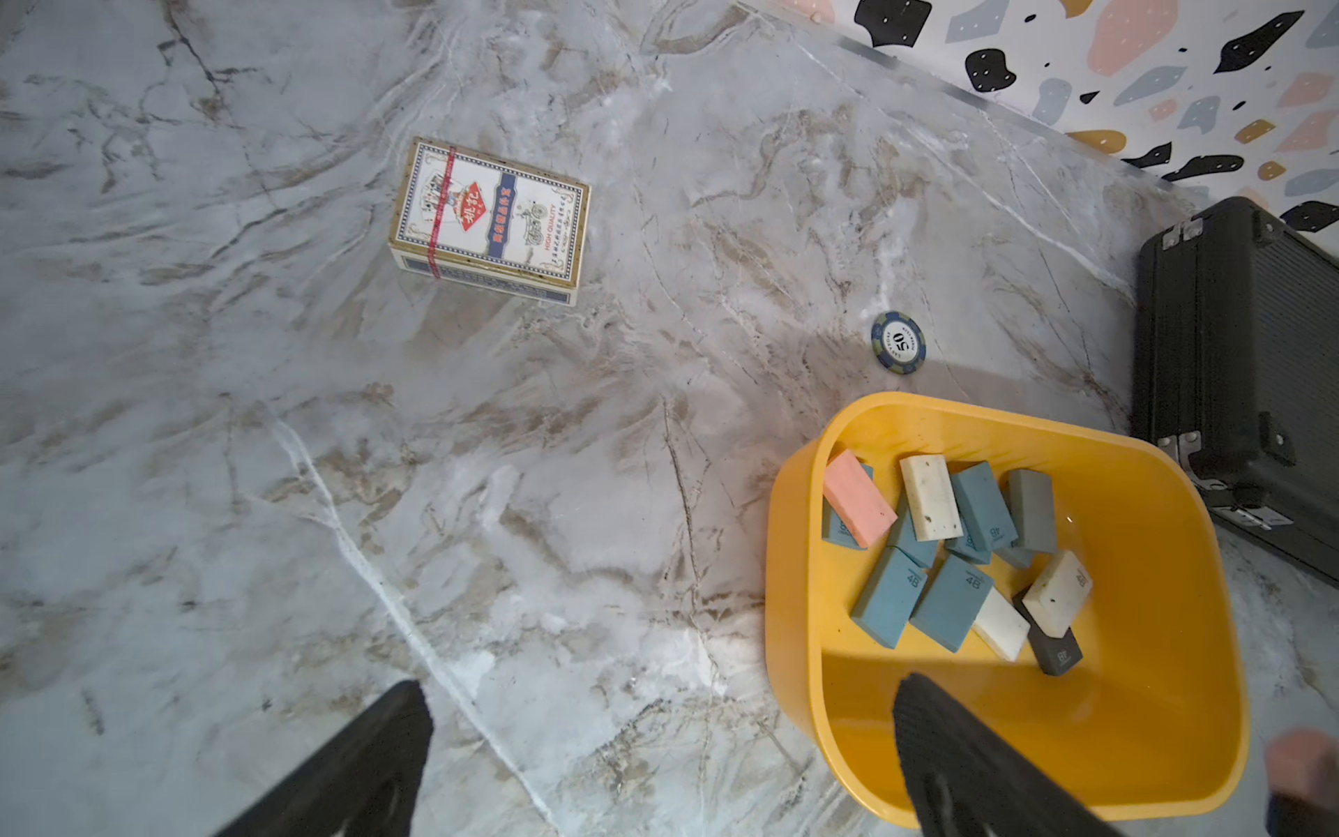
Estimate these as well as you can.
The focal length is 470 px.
Reading the image from its top edge downward, does the poker chip located at 899,341 come after the blue eraser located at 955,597?
Answer: no
If the poker chip located at 899,341 were nudged away from the picture's centre line, which way would it travel, left or right?
Answer: right
If the arm's fingers were set just wide enough for the blue eraser, would they be too wide for the storage box located at 490,219?
Answer: no
Which of the blue eraser or the storage box located at 490,219 would leave more free room in a box after being packed?
Answer: the blue eraser
